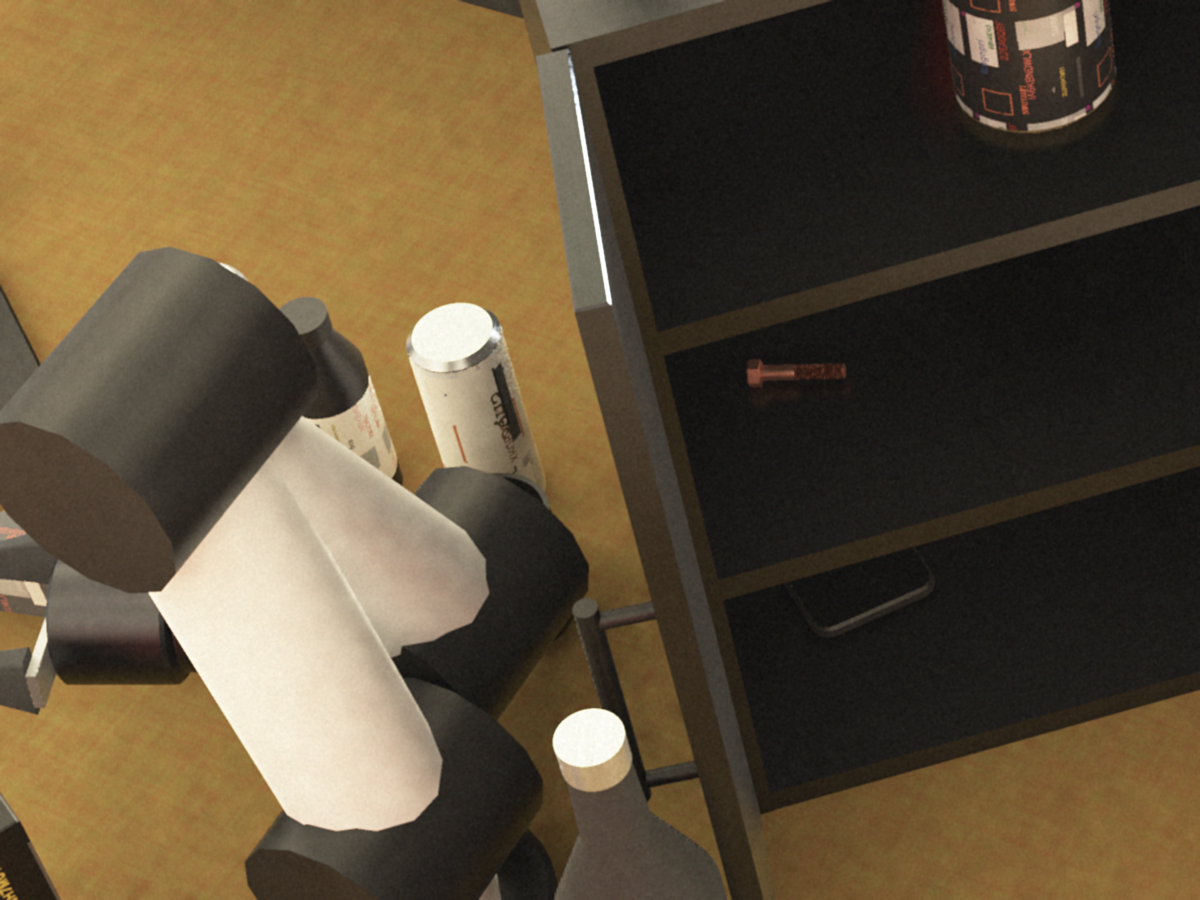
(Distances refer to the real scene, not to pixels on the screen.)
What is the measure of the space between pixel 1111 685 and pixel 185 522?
539 mm

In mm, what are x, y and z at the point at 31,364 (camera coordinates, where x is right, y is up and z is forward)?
(-352, 53, 1999)

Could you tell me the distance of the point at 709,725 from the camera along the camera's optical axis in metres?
1.371

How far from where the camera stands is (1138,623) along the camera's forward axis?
1.690 m

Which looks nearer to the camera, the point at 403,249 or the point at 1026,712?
the point at 1026,712

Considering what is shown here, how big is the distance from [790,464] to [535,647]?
16.4cm

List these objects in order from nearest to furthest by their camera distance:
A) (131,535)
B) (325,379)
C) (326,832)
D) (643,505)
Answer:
(643,505) < (131,535) < (326,832) < (325,379)

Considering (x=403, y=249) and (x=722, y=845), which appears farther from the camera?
(x=403, y=249)

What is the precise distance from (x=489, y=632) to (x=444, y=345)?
0.715ft

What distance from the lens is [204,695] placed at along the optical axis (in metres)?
1.798

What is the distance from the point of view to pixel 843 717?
5.525 ft

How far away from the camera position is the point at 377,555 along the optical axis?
151.6cm

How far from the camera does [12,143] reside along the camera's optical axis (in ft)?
7.135

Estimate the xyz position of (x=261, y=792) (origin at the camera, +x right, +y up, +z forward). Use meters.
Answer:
(-0.183, -0.185, 1.742)

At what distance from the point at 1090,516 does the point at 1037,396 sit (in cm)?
18.2

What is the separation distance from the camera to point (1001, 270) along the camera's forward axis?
1650mm

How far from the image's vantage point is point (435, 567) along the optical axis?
1.561 m

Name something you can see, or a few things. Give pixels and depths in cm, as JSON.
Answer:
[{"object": "can", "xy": [472, 392], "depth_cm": 176.4}]
